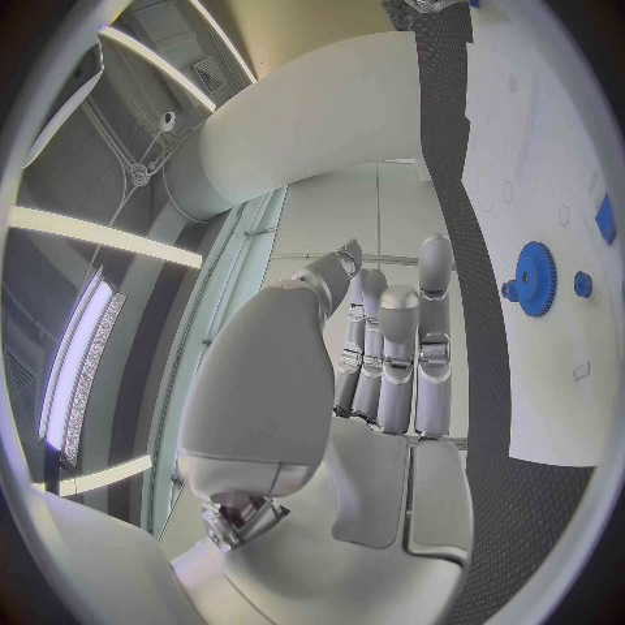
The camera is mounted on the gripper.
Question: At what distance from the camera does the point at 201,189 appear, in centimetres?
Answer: Close to 126.8 centimetres.

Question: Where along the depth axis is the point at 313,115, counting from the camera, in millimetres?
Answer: Looks like 739 millimetres.

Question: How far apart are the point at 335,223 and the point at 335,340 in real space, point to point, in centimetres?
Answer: roughly 79.1 centimetres

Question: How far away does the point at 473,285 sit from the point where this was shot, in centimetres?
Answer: 26.2 centimetres, roughly.

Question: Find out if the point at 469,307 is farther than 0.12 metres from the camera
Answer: yes

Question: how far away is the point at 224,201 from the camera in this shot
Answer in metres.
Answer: Close to 1.373 metres.

